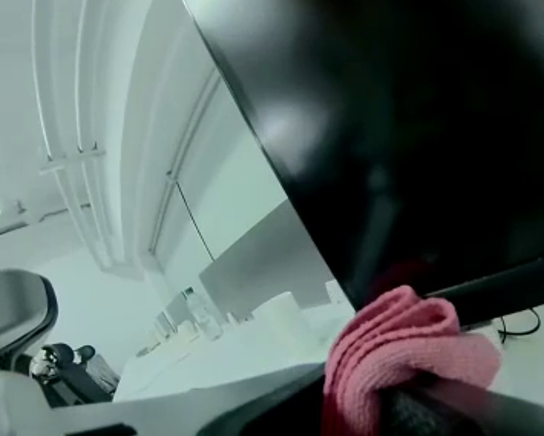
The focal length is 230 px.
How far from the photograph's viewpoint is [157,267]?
310.6 centimetres

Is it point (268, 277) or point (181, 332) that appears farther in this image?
point (181, 332)

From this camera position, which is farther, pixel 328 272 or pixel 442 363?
pixel 328 272

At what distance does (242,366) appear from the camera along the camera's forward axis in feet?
1.412

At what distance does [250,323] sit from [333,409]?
80.1cm

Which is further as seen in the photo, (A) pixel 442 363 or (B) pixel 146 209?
(B) pixel 146 209

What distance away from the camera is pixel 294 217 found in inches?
19.76

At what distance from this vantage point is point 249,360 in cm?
44.9

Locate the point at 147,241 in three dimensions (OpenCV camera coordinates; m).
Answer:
(-1.485, 0.246, 2.780)

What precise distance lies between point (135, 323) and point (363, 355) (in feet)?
12.357

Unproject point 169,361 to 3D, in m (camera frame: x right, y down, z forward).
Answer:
(-0.482, 0.591, 0.913)

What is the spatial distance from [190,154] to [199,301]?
90.2 centimetres

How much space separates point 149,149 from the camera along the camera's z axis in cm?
137.8

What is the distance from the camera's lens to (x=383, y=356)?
6.7 cm

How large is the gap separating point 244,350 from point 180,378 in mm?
255

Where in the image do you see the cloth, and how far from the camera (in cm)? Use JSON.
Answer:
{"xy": [380, 373], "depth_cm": 6.5}

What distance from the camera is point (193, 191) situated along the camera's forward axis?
60.81 inches

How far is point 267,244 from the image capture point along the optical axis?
23.90 inches
